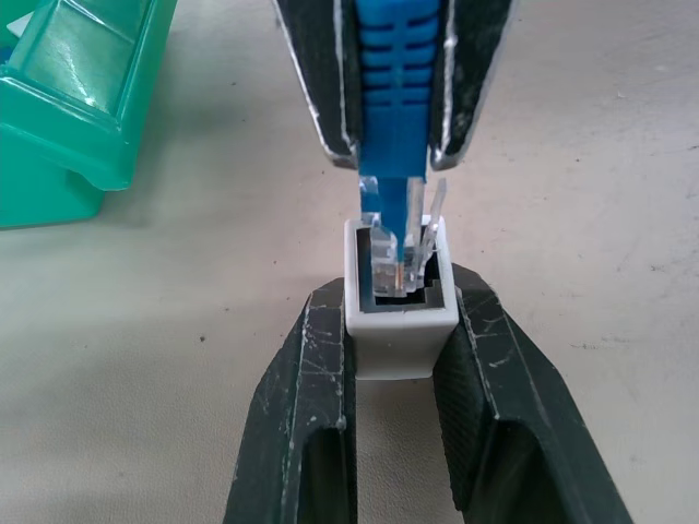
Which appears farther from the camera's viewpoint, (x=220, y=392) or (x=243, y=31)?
(x=243, y=31)

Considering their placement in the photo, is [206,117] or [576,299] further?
[206,117]

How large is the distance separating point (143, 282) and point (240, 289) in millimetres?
29

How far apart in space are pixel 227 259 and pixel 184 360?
0.029 m

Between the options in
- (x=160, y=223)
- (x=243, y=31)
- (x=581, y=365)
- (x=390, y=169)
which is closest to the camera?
(x=390, y=169)

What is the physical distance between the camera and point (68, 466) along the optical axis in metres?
0.097

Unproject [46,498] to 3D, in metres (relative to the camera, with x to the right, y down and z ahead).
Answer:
(-0.068, 0.052, 0.094)

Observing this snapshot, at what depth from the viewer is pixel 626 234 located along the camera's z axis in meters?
0.107

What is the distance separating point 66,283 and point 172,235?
3.3 centimetres

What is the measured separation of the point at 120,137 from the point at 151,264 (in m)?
0.035

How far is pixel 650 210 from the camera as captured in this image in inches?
4.31

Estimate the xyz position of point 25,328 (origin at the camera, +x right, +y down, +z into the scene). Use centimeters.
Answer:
(-9.0, 1.8, 11.7)

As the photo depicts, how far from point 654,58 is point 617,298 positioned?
0.088 metres

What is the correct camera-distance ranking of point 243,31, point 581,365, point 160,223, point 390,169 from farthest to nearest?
point 243,31 > point 160,223 > point 581,365 > point 390,169

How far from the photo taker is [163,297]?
115 mm

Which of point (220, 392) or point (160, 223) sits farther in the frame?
point (160, 223)

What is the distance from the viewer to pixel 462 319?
71 millimetres

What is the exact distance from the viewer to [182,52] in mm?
171

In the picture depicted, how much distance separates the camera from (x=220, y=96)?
15.4 cm

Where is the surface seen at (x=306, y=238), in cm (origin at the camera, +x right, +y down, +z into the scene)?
(-1.2, -0.7, 11.8)

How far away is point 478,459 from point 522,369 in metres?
0.015

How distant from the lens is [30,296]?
4.81 inches

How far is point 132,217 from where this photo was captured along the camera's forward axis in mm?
131
